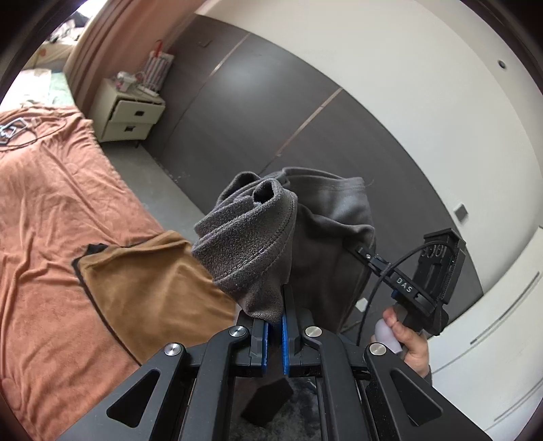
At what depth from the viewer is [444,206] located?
903mm

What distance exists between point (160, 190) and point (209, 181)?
1.039 feet

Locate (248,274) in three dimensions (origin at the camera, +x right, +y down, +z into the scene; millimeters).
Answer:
(-11, 18, 94)

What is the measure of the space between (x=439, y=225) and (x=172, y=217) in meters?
1.542

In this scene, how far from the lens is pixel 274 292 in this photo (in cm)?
9.9

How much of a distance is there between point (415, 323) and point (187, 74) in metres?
1.566

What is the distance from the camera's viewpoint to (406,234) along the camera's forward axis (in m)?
1.017

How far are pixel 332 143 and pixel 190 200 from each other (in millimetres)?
927

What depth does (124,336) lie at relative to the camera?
0.225 metres

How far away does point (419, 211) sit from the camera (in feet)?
3.136

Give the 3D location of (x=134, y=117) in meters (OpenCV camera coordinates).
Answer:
(-0.850, -0.718, 0.918)

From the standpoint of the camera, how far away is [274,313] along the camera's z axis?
0.309 ft

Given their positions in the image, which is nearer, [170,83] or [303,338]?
[303,338]

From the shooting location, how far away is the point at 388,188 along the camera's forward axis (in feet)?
3.174

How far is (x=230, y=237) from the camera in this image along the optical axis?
9.1 cm

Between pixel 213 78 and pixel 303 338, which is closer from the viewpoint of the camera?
pixel 303 338

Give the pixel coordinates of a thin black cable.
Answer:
(371, 298)

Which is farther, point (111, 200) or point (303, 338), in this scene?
point (111, 200)
